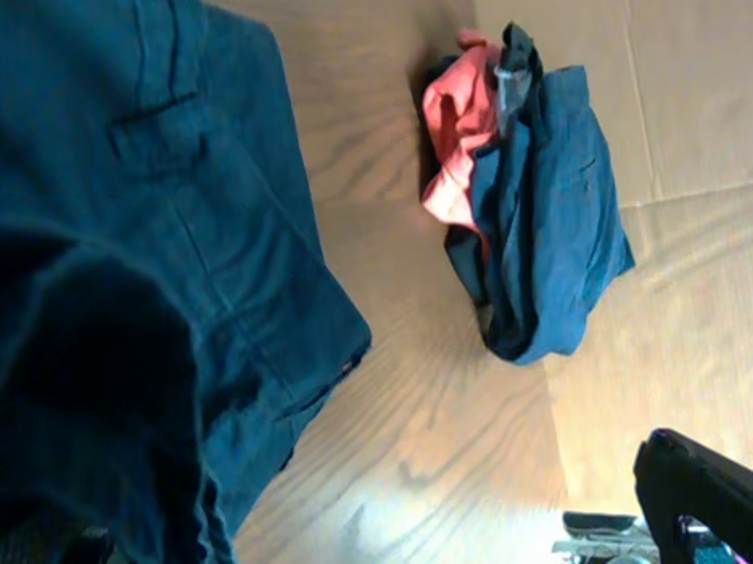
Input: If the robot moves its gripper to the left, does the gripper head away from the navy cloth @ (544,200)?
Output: yes
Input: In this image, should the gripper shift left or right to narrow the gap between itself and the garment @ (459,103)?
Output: right
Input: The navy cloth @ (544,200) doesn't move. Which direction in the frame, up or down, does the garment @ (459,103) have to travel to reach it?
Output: down
